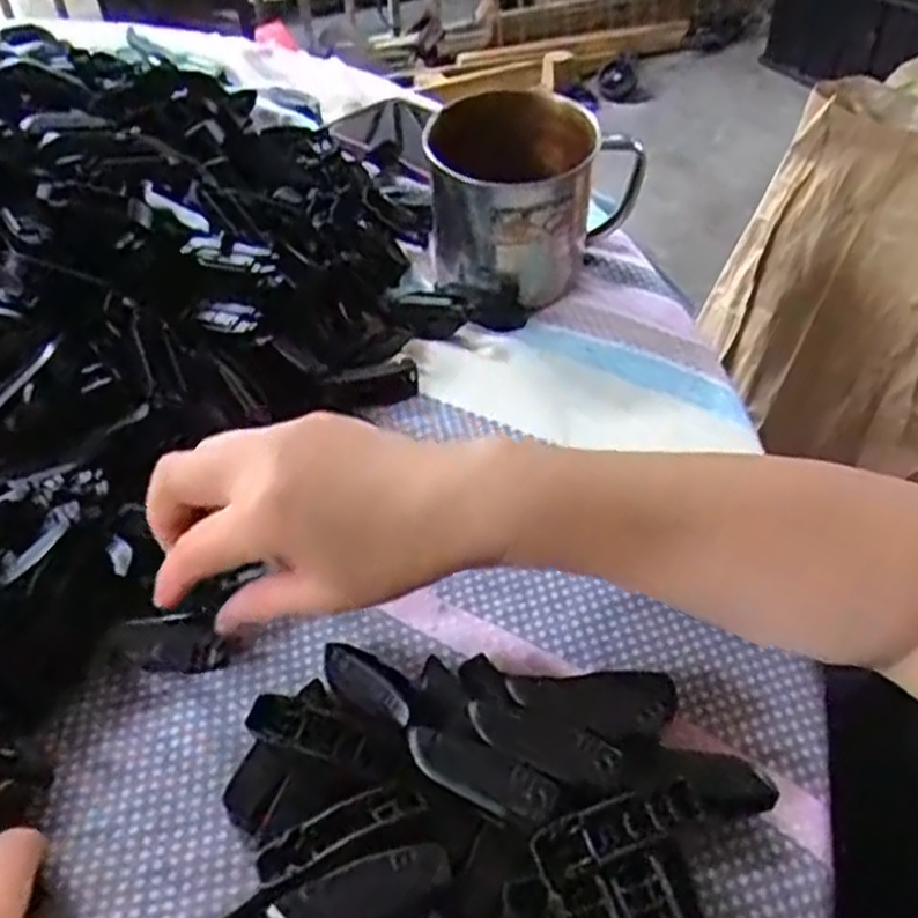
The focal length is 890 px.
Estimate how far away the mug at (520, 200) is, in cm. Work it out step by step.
Endpoints: (426, 157), (646, 157)
True size: about 12.1 cm
Size in pixels = 646 - 426 = 220 px
Distance from the camera = focal length * true size / size in pixels = 890 * 12.1 / 220 = 49.0 cm
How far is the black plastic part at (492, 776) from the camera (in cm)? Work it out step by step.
Endpoints: (407, 738), (553, 812)
True size: about 5.4 cm
Size in pixels = sqrt((553 - 407)^2 + (812 - 738)^2) = 164 px
Distance from the camera = focal length * true size / size in pixels = 890 * 5.4 / 164 = 29.3 cm
